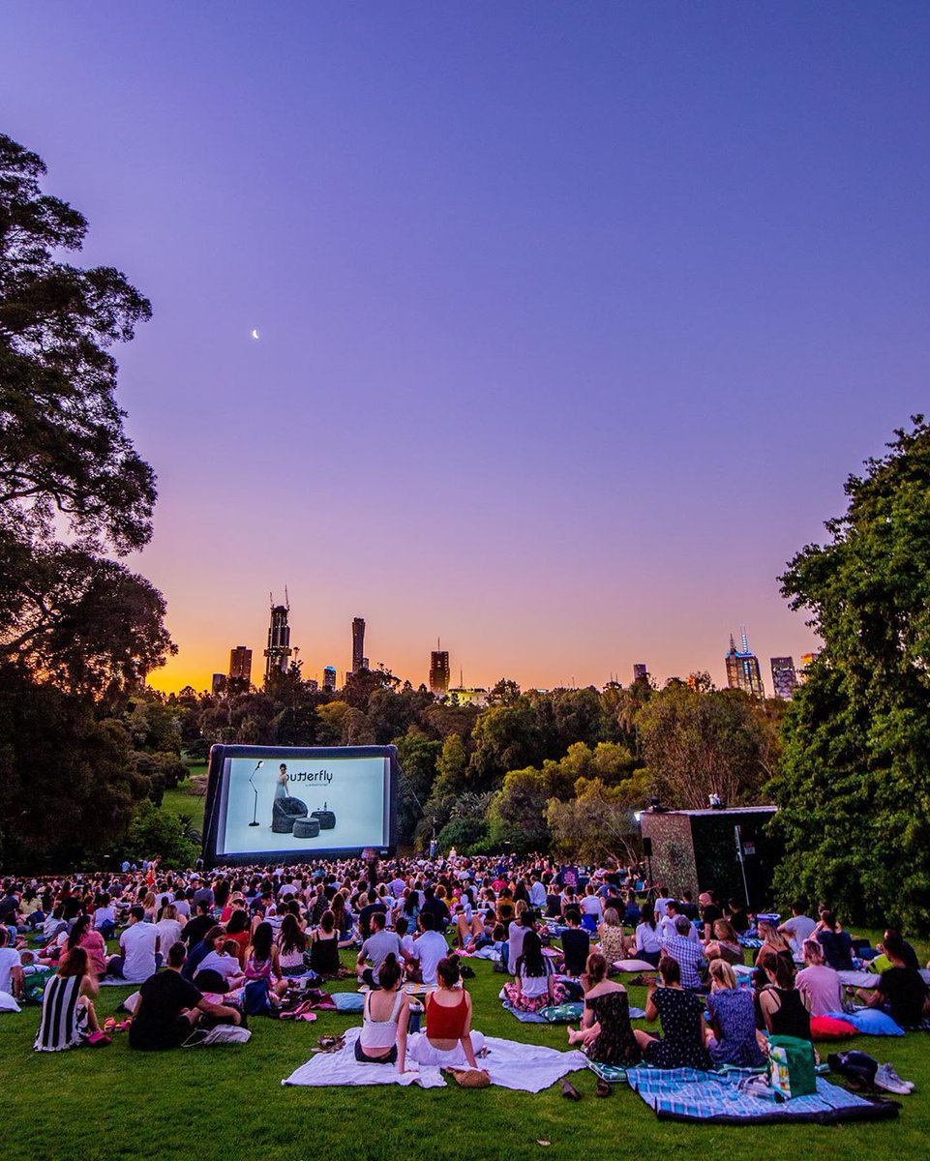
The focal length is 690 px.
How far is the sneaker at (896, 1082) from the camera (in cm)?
473.4
